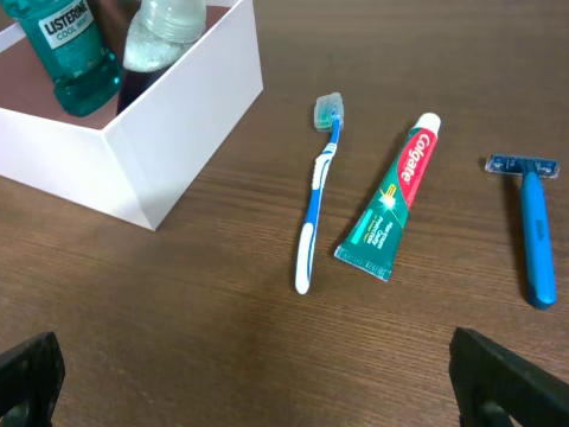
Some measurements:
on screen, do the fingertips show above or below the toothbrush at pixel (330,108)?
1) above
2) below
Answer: 2) below
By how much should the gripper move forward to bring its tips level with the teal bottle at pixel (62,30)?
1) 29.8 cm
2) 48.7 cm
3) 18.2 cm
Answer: 1) 29.8 cm
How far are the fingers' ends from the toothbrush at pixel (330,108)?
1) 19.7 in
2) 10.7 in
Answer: 2) 10.7 in
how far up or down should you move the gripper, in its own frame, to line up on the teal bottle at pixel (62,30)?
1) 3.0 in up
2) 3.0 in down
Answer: 1) 3.0 in up
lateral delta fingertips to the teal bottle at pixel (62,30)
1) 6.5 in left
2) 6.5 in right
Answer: 1) 6.5 in left
